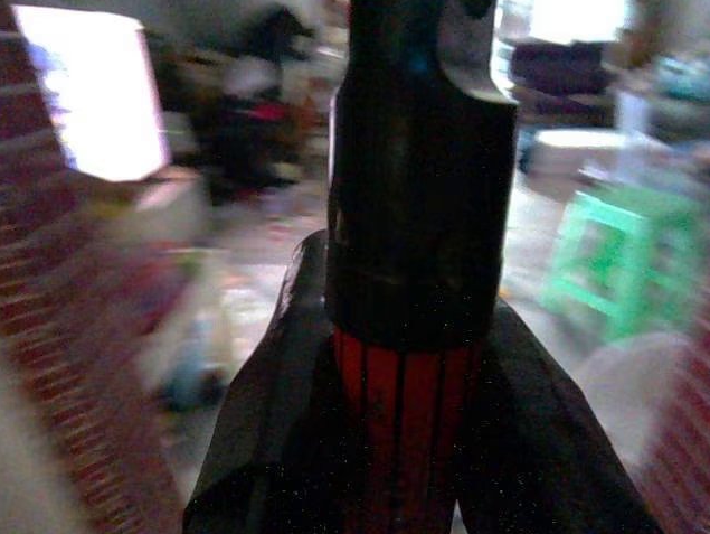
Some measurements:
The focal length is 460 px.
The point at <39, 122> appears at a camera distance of 503 mm.
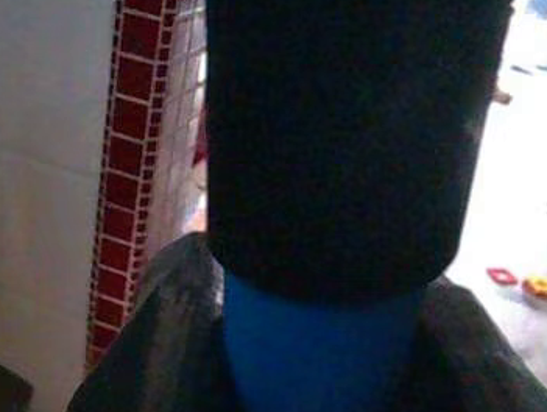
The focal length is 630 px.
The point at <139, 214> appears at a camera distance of 789 mm.
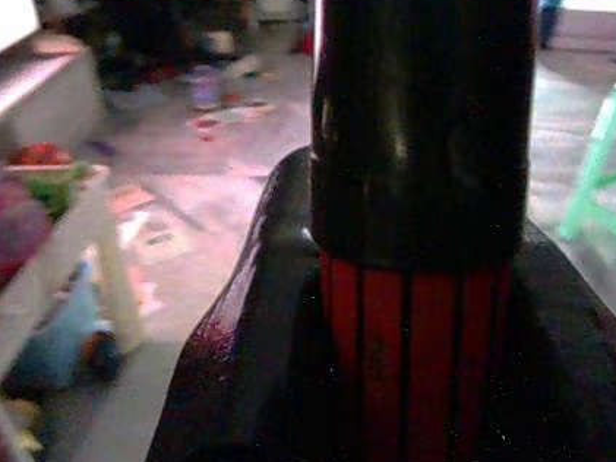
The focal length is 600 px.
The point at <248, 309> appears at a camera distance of 64 mm.
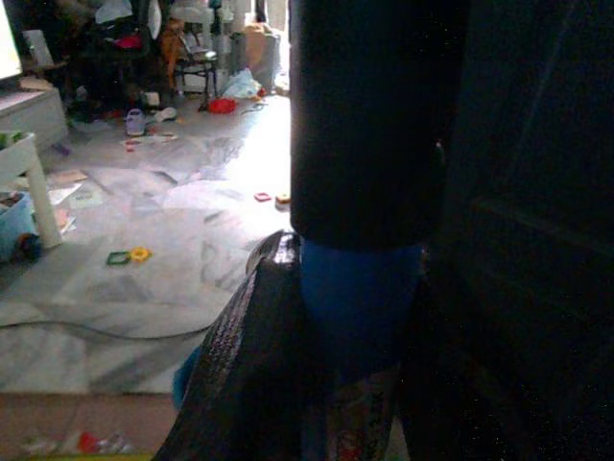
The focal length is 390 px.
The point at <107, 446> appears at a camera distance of 825 mm.
